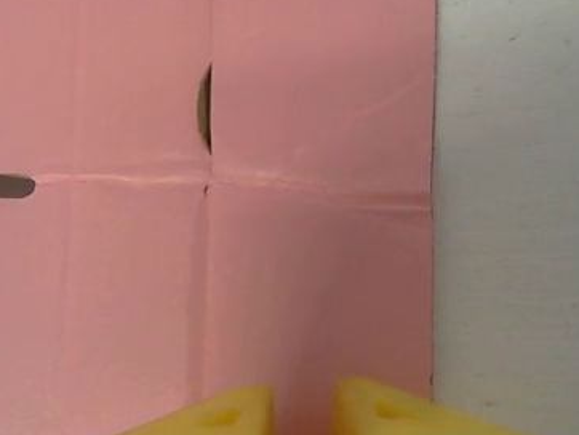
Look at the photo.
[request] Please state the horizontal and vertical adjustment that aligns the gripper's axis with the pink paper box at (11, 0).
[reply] Move the gripper 6 centimetres to the left and 5 centimetres up.
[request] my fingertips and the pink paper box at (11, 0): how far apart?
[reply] I'd put it at 9 centimetres.
